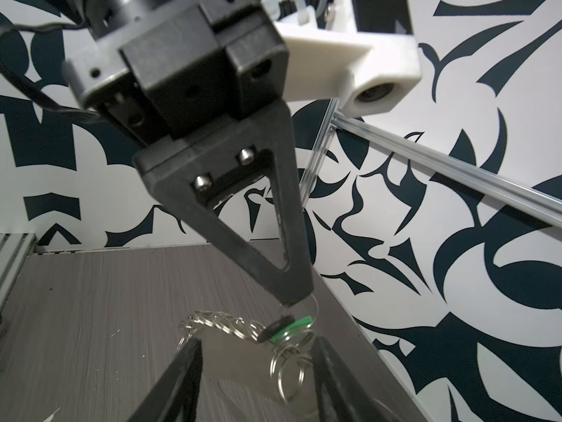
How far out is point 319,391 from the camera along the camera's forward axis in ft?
0.292

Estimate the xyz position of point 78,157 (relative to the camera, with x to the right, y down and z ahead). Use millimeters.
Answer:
(-448, -111, 481)

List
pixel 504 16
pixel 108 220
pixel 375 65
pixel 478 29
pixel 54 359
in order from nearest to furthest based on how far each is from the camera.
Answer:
pixel 375 65, pixel 54 359, pixel 504 16, pixel 478 29, pixel 108 220

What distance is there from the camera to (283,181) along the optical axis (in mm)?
92

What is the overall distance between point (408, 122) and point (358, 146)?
0.442ft

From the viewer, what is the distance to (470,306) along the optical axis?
472mm

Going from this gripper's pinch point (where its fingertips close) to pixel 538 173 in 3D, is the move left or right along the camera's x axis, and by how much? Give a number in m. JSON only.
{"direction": "right", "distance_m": 0.405}

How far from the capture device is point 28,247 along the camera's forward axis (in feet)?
1.570

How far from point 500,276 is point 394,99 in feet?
1.527

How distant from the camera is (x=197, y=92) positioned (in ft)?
0.256

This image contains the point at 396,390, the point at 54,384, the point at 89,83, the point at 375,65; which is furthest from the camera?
the point at 396,390

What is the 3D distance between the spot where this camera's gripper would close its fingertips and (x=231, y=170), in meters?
0.068

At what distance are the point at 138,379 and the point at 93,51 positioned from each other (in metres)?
0.453

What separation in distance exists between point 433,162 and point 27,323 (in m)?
0.797

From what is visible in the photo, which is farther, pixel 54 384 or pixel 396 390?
pixel 396 390

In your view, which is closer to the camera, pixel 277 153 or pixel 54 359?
pixel 277 153

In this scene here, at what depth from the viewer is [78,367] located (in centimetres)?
34.2

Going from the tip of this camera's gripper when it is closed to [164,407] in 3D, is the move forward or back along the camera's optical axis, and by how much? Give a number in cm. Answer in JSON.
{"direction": "back", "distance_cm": 3.7}

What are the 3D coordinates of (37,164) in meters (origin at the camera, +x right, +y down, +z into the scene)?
(-0.512, -0.093, 0.450)

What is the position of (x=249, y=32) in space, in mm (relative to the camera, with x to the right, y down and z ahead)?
(-11, -55, 77)

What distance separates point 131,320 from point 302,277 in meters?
0.478

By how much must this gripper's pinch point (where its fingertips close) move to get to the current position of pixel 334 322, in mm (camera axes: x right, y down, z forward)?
(140, 210, 511)

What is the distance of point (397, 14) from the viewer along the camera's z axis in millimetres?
116

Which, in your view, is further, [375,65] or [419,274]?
[419,274]

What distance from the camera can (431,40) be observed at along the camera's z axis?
53.2 centimetres

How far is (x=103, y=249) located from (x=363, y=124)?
0.764m

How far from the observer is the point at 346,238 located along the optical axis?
70.4cm
